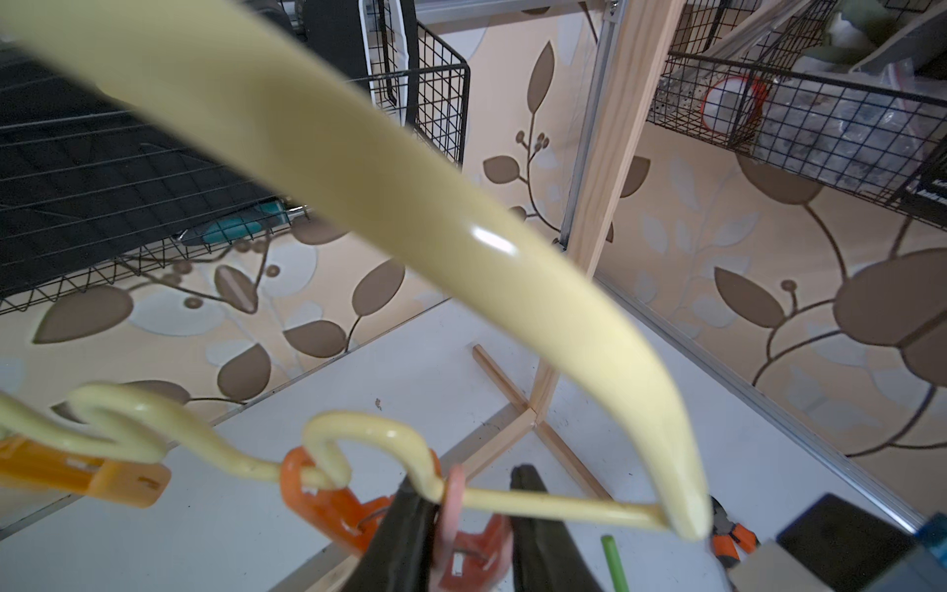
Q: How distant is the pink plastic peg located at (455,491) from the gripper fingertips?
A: Around 19 mm.
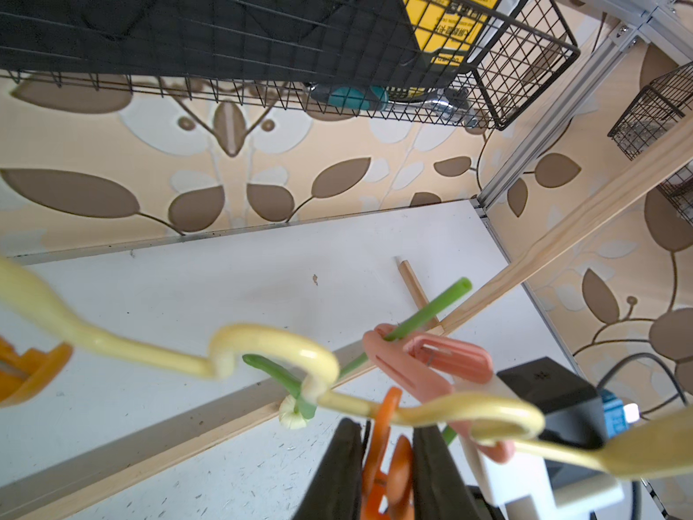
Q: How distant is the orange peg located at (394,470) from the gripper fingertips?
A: Around 22 mm.
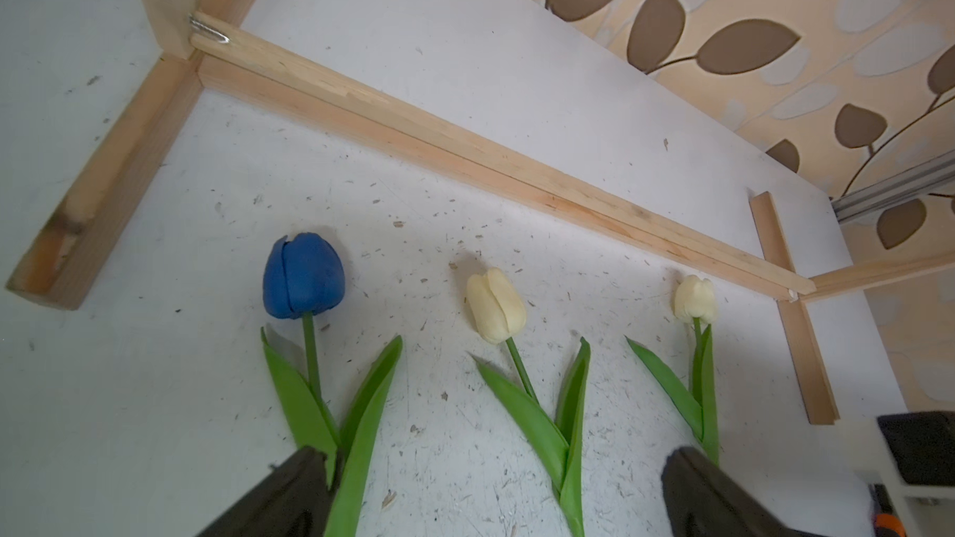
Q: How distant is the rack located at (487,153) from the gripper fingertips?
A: Around 191 mm.
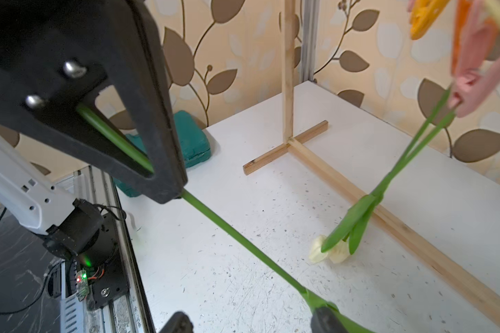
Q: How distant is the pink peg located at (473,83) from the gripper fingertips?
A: Around 218 mm.
